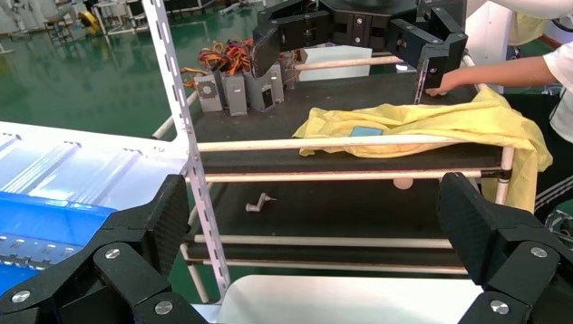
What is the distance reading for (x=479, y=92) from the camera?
132.3cm

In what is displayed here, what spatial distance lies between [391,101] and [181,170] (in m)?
1.010

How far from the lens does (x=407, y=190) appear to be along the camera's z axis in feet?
5.282

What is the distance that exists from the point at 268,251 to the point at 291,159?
0.410m

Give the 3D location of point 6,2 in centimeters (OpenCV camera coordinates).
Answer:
(-413.1, -236.6, 582.3)

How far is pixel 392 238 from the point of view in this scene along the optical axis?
1327 mm

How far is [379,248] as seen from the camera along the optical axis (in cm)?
136.6

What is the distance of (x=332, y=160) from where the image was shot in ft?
3.834

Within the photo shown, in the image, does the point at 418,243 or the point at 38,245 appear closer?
the point at 38,245

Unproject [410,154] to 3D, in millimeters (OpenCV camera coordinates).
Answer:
(351, -22, 1117)

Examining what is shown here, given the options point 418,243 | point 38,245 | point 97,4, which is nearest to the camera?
point 38,245

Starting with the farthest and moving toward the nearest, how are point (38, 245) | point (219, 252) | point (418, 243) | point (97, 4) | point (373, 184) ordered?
point (97, 4) > point (373, 184) > point (418, 243) > point (219, 252) > point (38, 245)

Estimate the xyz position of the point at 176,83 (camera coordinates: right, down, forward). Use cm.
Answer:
(-17.2, -12.3, 61.9)

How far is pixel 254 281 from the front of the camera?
81.0 centimetres

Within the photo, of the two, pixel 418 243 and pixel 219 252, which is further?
pixel 418 243

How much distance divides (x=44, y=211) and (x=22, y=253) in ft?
0.180

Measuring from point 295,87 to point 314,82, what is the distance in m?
0.090

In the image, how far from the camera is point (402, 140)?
1.071 m

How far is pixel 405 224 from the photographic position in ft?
4.724

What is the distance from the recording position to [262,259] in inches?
55.85

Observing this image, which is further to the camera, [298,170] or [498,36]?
[498,36]

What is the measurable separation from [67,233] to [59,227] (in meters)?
0.012

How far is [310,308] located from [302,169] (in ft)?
1.673
